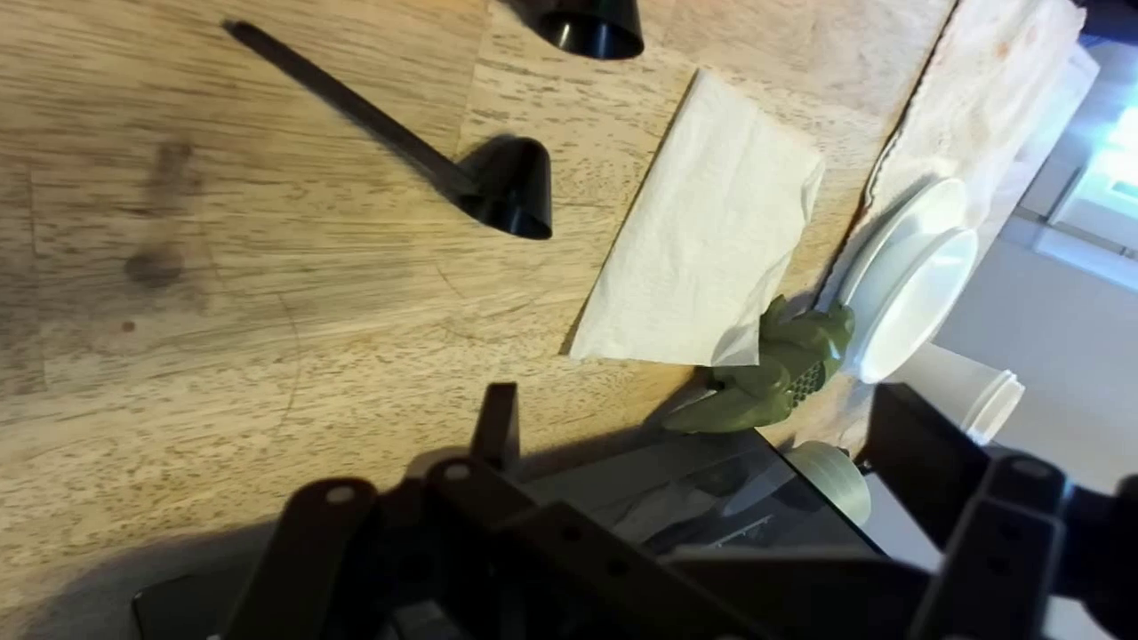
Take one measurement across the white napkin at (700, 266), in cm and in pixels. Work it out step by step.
Real size ≈ 14.1 cm
Edges: (660, 361), (765, 114)
Size in pixels = √((765 - 660)² + (361 - 114)²) = 268 px
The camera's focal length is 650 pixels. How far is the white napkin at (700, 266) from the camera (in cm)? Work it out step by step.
Distance from the camera = focal length × real size / size in pixels = 650 × 14.1 / 268 = 34.2 cm
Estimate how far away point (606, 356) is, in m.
0.33
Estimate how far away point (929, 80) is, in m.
0.41
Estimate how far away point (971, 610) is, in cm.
7.5
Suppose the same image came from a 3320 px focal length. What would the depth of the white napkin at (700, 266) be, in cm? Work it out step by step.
Distance from the camera = focal length × real size / size in pixels = 3320 × 14.1 / 268 = 174.7 cm
